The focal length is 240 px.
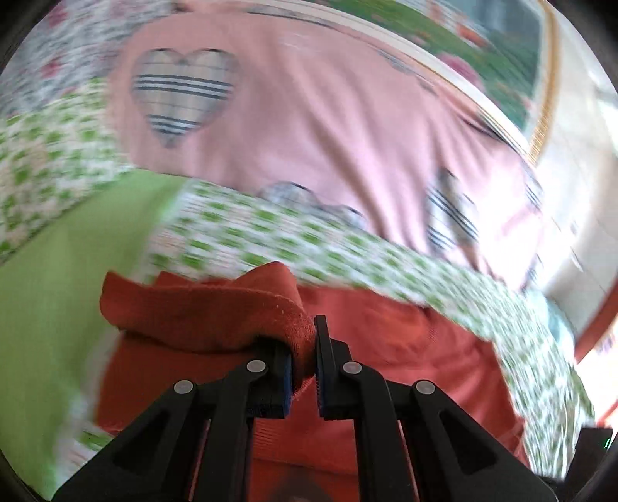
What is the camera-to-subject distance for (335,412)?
0.211 feet

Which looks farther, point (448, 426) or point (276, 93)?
point (276, 93)

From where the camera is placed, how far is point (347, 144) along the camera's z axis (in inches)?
14.05

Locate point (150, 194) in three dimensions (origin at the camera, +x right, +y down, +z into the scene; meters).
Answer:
(-0.266, -0.112, 0.337)

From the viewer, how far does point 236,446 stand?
43 millimetres

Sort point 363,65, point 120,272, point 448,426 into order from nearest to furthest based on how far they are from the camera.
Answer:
1. point 448,426
2. point 120,272
3. point 363,65

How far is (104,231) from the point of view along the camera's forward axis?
0.849 ft

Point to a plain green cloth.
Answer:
(65, 270)

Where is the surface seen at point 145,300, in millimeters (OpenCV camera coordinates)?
(-104, 27, 129)

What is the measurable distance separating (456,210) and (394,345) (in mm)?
346

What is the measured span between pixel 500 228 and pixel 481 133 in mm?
267

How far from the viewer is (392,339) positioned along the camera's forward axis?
304mm

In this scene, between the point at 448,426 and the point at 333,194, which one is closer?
the point at 448,426

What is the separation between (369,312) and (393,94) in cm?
35.8

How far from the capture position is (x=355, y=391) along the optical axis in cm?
6.9

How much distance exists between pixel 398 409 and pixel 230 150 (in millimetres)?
416

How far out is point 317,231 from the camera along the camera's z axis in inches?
16.23

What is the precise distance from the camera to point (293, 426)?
182 mm
